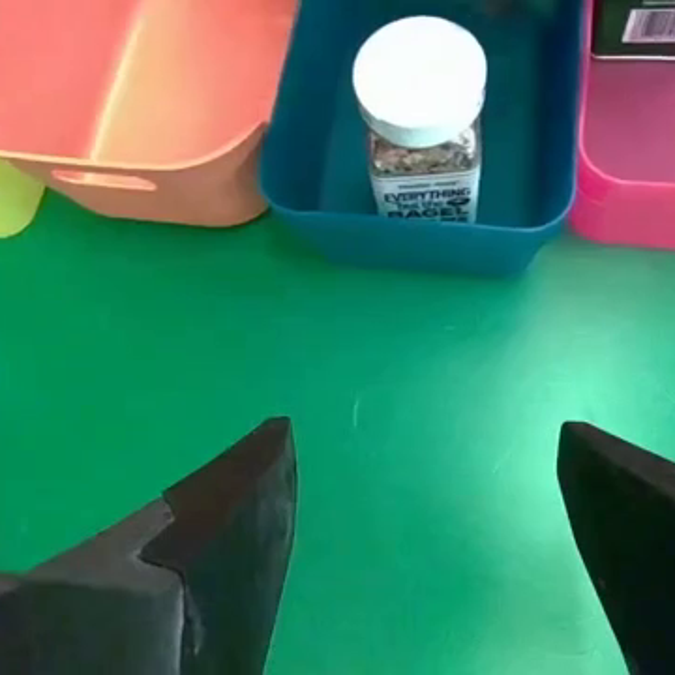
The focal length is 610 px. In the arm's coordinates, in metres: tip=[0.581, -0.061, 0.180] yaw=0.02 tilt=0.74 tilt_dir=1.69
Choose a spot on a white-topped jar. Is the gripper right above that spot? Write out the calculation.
White-topped jar: at (420, 115)
Where the gripper would land: (432, 525)
Error right in the picture: about 0.000 m
Error up in the picture: about 0.121 m
Picture right, in the arm's axes = (cos(yaw), sin(yaw)) = (cos(0.02), sin(0.02)) = (1.000, 0.020)
Picture up, in the arm's axes = (-sin(yaw), cos(yaw)) = (-0.020, 1.000)
Move = error right * picture right + error up * picture up = 0.000 * (1.000, 0.020) + 0.121 * (-0.020, 1.000) = (-0.002, 0.121) m
New position = tip + move = (0.581, -0.061) + (-0.002, 0.121) = (0.579, 0.060) m
Length of the move = sqrt((-0.002)^2 + 0.121^2) = 0.121 m
Lined up (within 0.02 m)? 0.121 >= 0.02, so no
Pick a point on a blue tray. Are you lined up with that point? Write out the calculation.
Blue tray: at (327, 179)
Where the gripper would land: (432, 525)
Error right in the picture: about -0.049 m
Error up in the picture: about 0.174 m
Picture right, in the arm's axes = (cos(yaw), sin(yaw)) = (cos(0.02), sin(0.02)) = (1.000, 0.020)
Picture up, in the arm's axes = (-sin(yaw), cos(yaw)) = (-0.020, 1.000)
Move = error right * picture right + error up * picture up = -0.049 * (1.000, 0.020) + 0.174 * (-0.020, 1.000) = (-0.052, 0.173) m
New position = tip + move = (0.581, -0.061) + (-0.052, 0.173) = (0.529, 0.112) m
Length of the move = sqrt((-0.052)^2 + 0.173^2) = 0.181 m
Lined up (within 0.02 m)? 0.181 >= 0.02, so no
